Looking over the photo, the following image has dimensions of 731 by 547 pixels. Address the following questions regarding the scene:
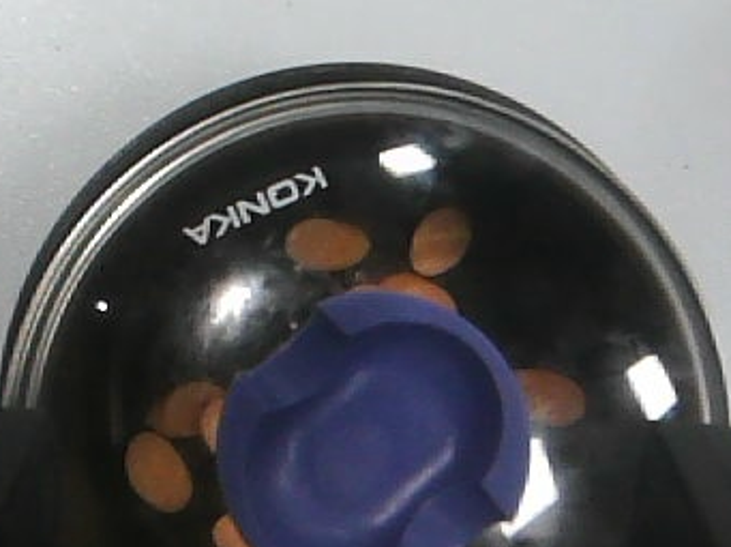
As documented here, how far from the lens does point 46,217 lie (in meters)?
0.343

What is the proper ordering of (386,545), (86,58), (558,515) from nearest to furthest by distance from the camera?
(386,545) < (558,515) < (86,58)

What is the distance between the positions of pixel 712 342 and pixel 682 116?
11.6cm

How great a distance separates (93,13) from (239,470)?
0.655ft

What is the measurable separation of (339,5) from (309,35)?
0.014m

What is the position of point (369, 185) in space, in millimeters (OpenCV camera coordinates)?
(1, -22, 260)

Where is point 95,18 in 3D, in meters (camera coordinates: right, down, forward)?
(-0.090, -0.085, 0.347)

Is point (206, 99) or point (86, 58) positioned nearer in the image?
point (206, 99)

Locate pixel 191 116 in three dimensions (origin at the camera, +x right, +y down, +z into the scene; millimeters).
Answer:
(-43, -39, 259)

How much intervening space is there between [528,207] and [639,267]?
0.100 ft

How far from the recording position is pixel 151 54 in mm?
347

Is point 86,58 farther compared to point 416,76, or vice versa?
point 86,58

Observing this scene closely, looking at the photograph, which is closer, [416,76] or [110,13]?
[416,76]

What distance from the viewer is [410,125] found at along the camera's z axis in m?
0.257

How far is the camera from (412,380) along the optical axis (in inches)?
8.29

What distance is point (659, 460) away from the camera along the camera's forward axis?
0.108 meters

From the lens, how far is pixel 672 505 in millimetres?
103

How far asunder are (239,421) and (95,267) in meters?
0.070

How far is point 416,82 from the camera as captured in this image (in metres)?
0.260

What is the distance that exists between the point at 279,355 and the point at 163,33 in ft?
0.575

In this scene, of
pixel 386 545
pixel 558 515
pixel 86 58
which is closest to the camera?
pixel 386 545

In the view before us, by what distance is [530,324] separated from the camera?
10.12 inches

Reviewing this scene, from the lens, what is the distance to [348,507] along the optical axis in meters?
0.208
